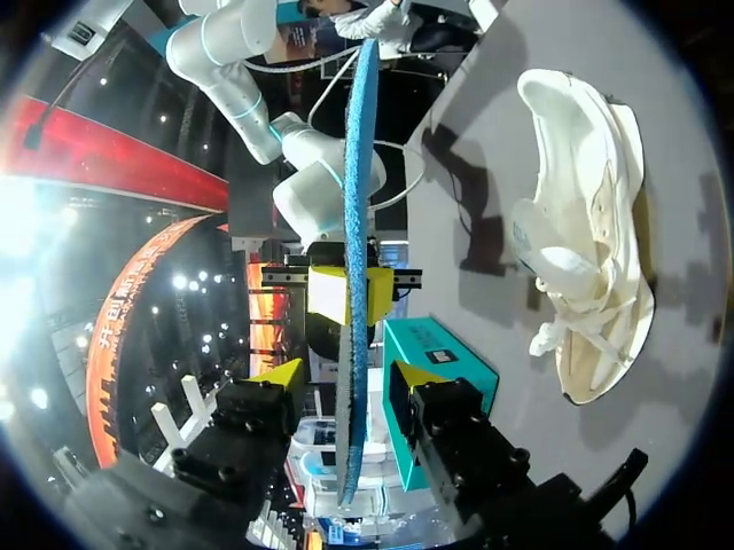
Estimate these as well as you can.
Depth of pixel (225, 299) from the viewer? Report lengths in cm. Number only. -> 555
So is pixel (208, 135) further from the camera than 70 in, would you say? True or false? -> True
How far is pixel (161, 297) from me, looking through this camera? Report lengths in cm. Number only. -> 349
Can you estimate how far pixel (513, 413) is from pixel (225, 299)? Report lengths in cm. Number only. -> 644
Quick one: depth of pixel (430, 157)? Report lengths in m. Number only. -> 0.62
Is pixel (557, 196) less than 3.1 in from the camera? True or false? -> False
